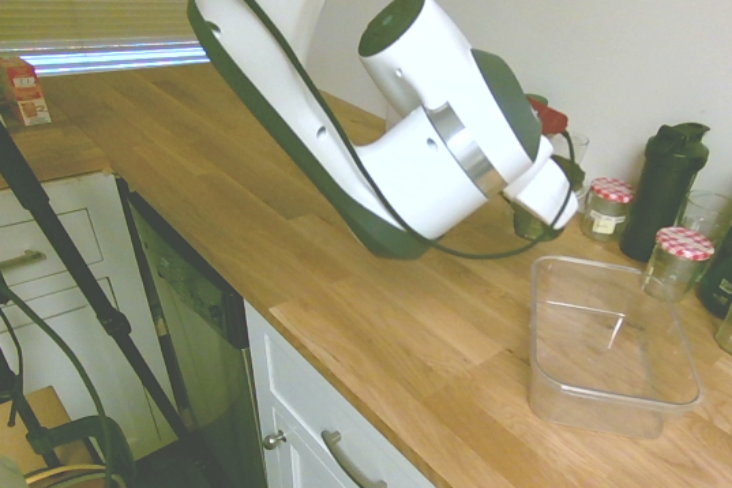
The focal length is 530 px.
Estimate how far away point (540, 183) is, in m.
0.512
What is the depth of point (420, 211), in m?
0.417
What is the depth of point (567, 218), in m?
0.549
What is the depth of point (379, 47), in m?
0.412
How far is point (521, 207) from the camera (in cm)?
71.2
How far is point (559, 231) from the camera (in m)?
0.662
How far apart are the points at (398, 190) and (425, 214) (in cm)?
2.9
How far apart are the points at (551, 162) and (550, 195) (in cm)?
3.1
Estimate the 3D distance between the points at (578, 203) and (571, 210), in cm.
1.0
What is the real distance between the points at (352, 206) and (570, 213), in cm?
24.7
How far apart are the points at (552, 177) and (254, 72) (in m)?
0.299
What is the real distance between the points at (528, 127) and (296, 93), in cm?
16.8
